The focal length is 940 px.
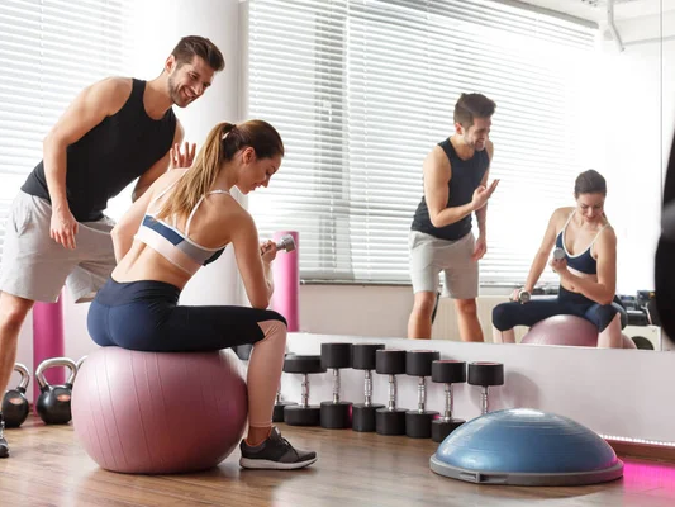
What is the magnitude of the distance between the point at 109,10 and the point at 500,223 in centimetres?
261

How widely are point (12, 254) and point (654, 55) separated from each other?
243 cm

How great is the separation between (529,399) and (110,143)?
6.21 ft

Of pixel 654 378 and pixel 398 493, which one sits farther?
pixel 654 378

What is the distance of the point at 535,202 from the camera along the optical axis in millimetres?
3513

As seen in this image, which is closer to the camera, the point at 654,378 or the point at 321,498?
the point at 321,498

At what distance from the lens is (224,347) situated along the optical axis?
9.80 feet

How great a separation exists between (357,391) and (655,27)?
2.00 meters

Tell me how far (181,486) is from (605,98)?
1.94 m

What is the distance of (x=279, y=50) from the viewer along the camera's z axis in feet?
15.6

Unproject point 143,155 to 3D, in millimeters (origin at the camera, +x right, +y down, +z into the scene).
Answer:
(-769, -390, 3714)

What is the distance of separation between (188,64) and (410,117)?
0.98 metres

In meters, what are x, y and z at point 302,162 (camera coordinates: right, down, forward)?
(-0.17, -0.44, 4.60)

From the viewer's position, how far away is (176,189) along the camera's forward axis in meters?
2.92

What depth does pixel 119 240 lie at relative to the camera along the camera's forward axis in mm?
3261

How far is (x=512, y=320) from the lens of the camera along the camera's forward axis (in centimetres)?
362

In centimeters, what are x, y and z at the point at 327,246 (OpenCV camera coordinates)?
(-5, -3, 450)

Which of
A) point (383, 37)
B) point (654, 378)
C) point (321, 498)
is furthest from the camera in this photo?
point (383, 37)

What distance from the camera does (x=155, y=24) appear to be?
5.01 m

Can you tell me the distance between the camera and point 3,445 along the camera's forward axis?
130 inches

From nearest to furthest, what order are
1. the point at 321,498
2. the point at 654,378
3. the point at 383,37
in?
the point at 321,498 → the point at 654,378 → the point at 383,37

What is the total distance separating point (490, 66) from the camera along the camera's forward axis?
371 cm
